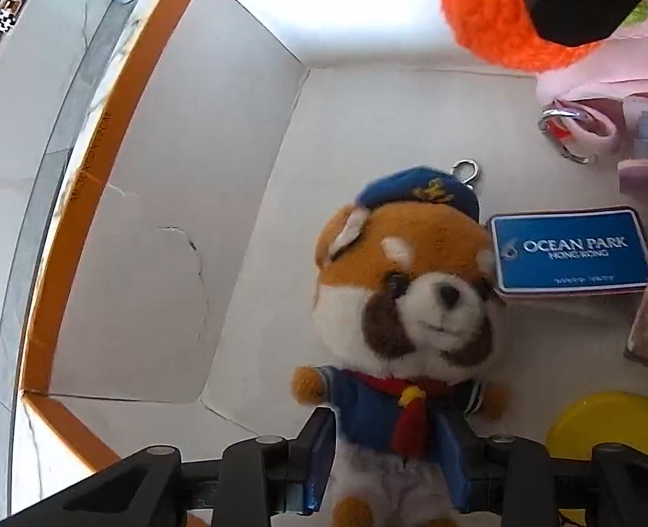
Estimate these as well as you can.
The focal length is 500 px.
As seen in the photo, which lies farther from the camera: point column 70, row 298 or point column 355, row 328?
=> point column 70, row 298
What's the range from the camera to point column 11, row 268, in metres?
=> 1.461
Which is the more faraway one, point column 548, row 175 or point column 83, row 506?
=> point column 548, row 175
